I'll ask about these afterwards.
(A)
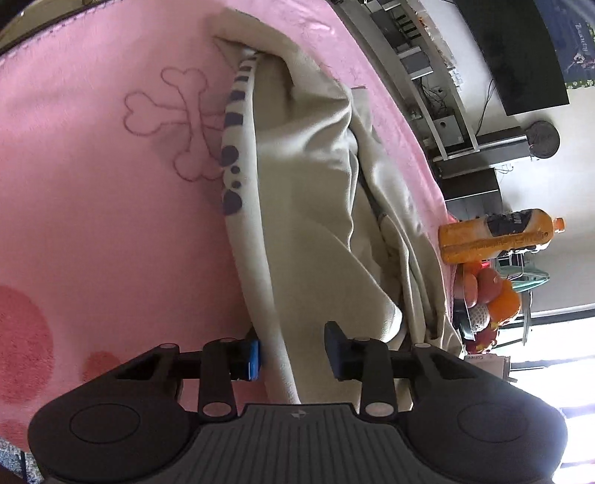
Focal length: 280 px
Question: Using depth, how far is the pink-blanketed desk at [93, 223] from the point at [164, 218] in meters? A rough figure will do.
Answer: 0.04 m

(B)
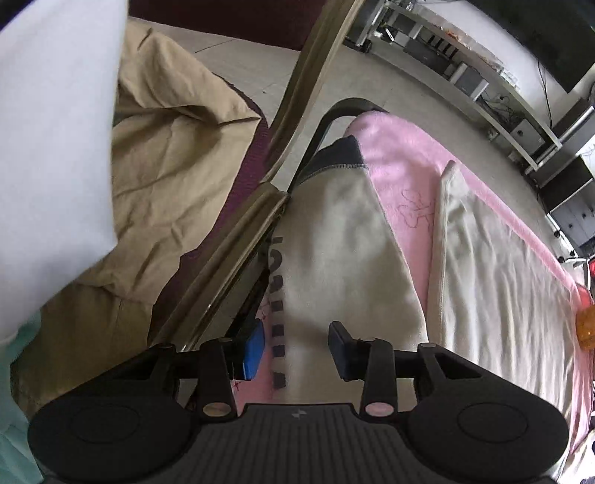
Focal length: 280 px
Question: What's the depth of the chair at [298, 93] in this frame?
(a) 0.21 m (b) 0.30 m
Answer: a

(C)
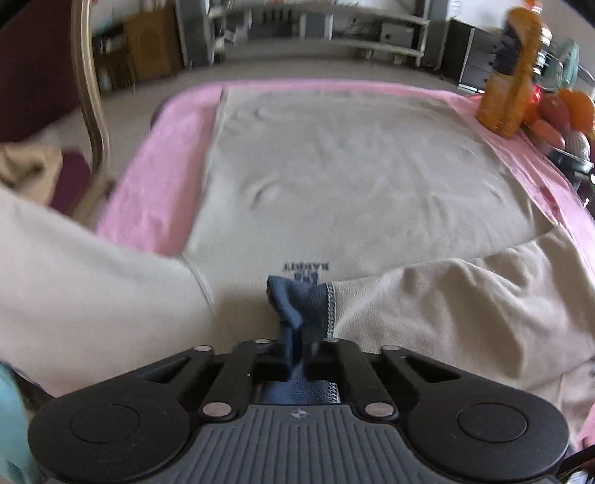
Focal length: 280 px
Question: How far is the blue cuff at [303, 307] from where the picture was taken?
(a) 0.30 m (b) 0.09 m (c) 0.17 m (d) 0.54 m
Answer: c

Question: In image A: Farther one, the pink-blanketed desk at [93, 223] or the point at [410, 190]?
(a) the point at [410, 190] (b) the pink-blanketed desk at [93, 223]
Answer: a

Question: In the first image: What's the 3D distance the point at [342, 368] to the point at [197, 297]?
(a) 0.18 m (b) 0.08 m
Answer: b

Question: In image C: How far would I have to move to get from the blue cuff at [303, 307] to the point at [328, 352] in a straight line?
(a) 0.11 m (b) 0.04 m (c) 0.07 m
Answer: c

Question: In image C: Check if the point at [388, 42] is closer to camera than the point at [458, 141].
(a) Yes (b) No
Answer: b

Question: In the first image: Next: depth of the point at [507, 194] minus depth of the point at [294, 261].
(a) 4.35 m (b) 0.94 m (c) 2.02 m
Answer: c

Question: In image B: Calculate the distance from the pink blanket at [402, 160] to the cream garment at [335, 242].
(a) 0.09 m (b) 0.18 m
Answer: b

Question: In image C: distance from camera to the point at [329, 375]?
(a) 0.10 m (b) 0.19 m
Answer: a

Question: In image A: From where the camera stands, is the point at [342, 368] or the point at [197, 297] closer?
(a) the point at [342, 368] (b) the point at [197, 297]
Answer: a

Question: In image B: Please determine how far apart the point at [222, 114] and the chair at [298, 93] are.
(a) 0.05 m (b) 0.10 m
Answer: b

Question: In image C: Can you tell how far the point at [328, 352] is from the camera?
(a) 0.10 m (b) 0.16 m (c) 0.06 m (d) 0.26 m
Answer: a

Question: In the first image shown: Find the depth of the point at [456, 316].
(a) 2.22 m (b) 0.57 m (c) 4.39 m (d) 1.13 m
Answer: b

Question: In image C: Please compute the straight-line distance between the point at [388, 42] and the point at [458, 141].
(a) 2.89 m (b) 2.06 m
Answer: b

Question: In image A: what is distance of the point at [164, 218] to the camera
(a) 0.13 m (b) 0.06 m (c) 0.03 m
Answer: a

